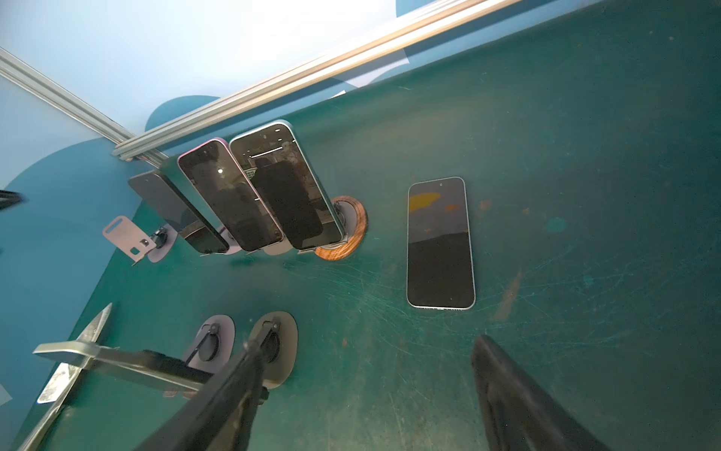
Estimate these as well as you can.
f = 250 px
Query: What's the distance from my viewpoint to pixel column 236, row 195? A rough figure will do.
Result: Close to 13 inches.
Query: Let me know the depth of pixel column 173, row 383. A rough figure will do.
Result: Somewhere near 8 inches.
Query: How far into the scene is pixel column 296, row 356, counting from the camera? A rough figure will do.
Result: Estimated at 12 inches.
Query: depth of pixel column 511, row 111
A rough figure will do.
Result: It's about 13 inches away.
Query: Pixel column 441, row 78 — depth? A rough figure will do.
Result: 17 inches from the camera.
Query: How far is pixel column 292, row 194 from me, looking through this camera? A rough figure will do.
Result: Roughly 11 inches.
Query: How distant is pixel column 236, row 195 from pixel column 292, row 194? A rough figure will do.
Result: The distance is about 4 inches.
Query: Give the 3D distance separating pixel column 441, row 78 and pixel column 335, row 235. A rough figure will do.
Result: It's about 12 inches.
